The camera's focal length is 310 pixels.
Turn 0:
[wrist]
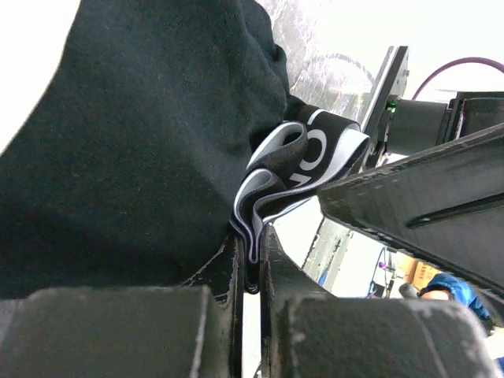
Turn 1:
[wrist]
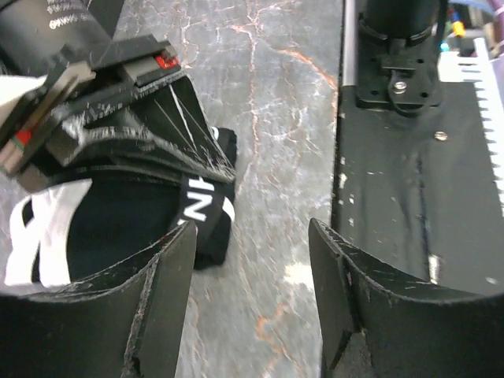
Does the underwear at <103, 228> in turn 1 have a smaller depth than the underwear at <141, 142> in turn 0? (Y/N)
N

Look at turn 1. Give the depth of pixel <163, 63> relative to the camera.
roughly 18.2 centimeters

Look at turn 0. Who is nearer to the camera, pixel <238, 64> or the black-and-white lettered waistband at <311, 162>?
pixel <238, 64>

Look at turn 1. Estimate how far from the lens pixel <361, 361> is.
roughly 7.7 centimeters

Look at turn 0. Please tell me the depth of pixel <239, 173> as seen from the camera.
roughly 12.9 centimeters

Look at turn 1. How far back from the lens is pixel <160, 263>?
roughly 9.3 centimeters

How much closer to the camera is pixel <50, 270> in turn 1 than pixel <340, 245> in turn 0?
13.1 centimeters

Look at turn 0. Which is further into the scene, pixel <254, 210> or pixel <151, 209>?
pixel <254, 210>

